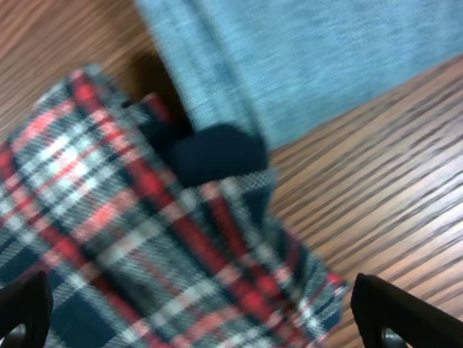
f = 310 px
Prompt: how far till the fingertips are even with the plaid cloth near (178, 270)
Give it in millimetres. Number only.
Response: 6

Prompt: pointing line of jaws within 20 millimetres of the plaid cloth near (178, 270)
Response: yep

